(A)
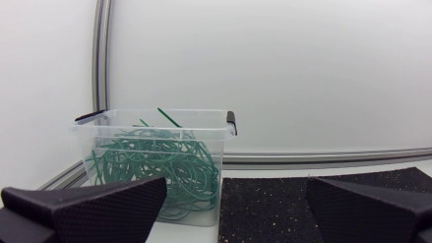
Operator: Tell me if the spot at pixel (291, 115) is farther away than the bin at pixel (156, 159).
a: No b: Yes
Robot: b
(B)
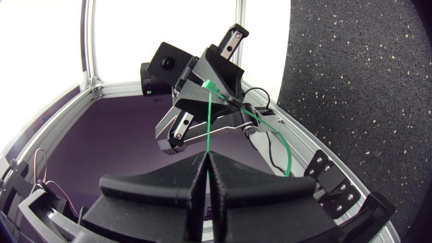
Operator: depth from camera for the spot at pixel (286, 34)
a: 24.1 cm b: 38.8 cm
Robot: b
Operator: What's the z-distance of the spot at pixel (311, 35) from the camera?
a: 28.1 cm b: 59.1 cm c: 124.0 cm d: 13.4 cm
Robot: a
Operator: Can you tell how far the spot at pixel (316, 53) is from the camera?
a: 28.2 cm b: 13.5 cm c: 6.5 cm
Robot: a
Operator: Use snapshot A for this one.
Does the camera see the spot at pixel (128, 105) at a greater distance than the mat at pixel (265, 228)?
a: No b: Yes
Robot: b
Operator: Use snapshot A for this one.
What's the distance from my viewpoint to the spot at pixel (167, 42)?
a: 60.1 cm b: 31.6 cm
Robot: a
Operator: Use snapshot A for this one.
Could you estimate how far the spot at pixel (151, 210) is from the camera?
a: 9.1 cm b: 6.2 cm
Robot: a
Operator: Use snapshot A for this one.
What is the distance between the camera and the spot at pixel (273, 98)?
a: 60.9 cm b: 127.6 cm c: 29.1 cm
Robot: a
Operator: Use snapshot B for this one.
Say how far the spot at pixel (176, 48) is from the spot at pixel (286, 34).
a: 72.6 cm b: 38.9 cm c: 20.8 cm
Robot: b
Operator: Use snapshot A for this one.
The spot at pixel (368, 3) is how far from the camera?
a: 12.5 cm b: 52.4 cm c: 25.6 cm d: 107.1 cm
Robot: b
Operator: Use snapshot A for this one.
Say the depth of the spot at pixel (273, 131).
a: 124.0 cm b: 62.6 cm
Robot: b
